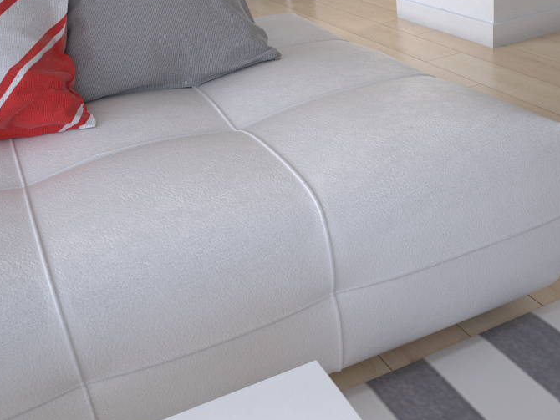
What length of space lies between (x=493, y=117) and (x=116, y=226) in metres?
0.68

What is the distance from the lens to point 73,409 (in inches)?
43.5

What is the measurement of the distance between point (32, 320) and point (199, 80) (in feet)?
2.69

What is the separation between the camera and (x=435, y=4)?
3.40 meters

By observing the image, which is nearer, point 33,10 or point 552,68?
point 33,10

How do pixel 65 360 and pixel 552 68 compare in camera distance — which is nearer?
pixel 65 360

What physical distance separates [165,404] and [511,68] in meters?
2.14

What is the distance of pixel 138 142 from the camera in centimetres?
143

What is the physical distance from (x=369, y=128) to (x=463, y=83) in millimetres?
1547

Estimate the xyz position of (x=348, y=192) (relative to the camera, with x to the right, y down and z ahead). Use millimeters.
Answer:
(109, -28, 1182)

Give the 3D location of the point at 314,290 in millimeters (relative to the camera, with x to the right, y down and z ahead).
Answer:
(56, 129, 1193)

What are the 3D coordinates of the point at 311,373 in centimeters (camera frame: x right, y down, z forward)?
(3, 16, 73)

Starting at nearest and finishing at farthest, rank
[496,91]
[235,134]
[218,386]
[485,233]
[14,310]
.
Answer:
[14,310] < [218,386] < [485,233] < [235,134] < [496,91]

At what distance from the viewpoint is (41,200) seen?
1240mm

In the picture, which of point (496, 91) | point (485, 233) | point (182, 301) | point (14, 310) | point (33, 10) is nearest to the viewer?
point (14, 310)

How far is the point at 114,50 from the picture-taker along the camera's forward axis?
5.23 ft

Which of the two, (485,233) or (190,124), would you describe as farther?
(190,124)

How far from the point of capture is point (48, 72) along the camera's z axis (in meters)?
1.48

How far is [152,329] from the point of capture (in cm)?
110

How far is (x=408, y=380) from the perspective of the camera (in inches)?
52.8

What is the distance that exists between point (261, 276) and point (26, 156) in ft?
1.94

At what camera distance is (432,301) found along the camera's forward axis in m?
1.30

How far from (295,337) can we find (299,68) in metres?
0.69
